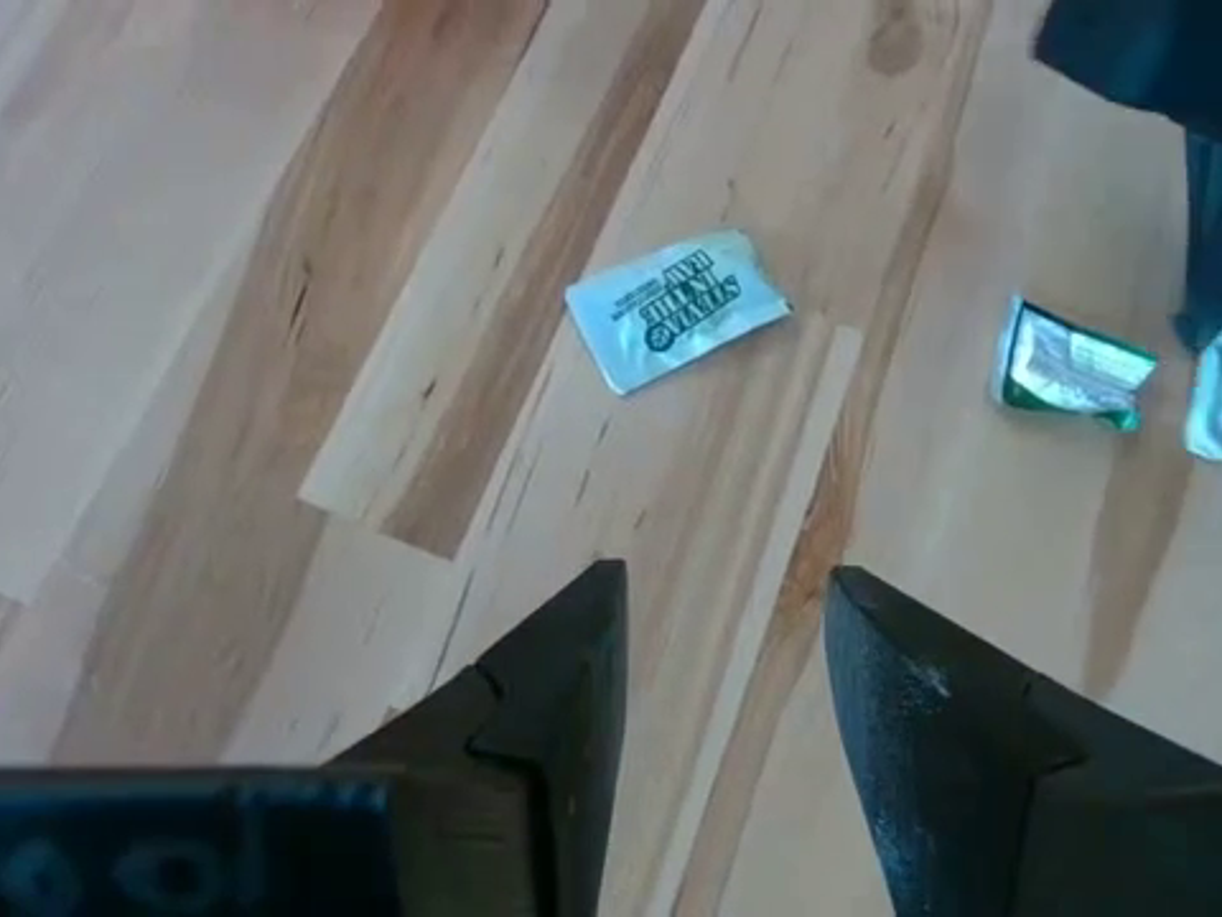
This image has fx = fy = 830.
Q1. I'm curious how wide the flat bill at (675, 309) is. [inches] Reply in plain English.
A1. The width of the flat bill at (675, 309) is 1.4 in.

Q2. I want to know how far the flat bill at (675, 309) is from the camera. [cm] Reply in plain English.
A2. The estimated depth of the flat bill at (675, 309) from the camera is 24.5 cm.

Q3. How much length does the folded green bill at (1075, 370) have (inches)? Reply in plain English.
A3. The length of the folded green bill at (1075, 370) is about 2.0 in.

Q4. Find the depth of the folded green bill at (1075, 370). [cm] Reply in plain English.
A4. From the viewpoint of this photo, the folded green bill at (1075, 370) is 26.8 cm away.

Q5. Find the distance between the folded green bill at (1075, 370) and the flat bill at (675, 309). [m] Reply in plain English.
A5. In the real scene, the folded green bill at (1075, 370) and the flat bill at (675, 309) are separated by 0.134 m, point to point.

